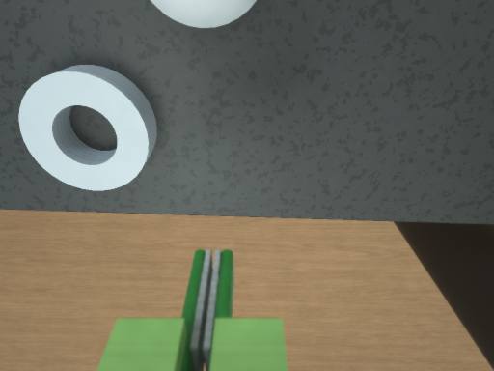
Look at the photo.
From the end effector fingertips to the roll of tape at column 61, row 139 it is 128 mm.
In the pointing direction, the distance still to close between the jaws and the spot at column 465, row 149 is 108 mm.
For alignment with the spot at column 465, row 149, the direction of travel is right.
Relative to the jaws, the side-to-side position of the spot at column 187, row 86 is 23 mm to the left.
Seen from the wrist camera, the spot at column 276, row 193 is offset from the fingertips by 27 mm to the right.
